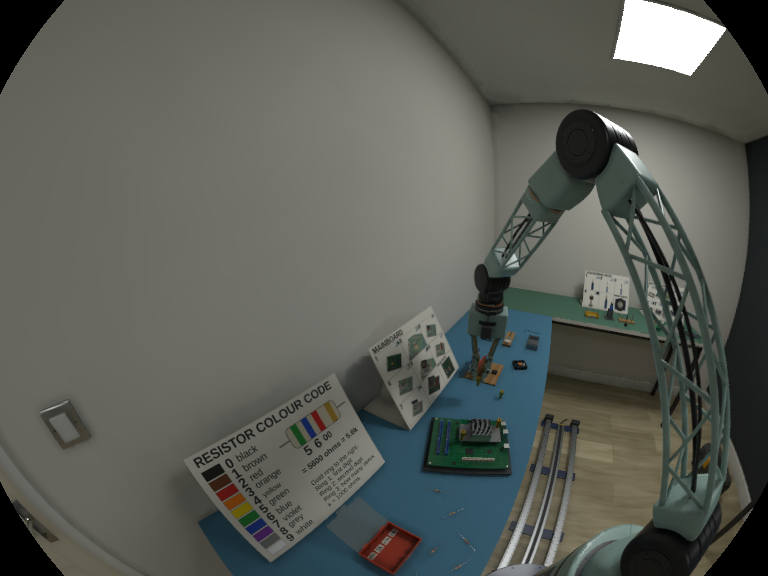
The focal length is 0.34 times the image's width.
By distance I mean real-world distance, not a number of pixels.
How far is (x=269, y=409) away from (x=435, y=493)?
471 mm

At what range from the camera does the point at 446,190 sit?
1.19m

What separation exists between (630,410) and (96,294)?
2.98 metres

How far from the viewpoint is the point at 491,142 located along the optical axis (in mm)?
1877

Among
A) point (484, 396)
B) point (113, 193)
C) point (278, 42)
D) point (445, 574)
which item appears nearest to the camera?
point (113, 193)

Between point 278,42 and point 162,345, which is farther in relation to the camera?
point 278,42

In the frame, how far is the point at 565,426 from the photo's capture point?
1411mm

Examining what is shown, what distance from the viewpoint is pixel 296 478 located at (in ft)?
1.45

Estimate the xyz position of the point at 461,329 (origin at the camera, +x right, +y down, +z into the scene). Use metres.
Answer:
(0.443, 0.237, 1.427)

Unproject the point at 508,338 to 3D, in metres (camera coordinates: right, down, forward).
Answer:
(0.657, 0.266, 1.244)

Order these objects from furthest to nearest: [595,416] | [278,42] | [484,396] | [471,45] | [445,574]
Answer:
1. [595,416]
2. [471,45]
3. [484,396]
4. [278,42]
5. [445,574]

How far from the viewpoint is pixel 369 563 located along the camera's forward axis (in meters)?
0.32

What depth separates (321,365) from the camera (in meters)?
0.68

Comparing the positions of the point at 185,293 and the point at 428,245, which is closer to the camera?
the point at 185,293

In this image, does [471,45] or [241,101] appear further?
[471,45]

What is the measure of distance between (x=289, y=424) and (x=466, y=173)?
1.52 metres

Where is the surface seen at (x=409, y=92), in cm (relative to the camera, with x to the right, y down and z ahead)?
(10.1, -77.5, 82.2)

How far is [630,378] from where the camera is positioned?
1564 millimetres

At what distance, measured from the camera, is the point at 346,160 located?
0.64m

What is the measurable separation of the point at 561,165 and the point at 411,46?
3.204 ft

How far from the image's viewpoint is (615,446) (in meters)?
1.07

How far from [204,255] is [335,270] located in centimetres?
35.0

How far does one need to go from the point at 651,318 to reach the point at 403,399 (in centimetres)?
70.0
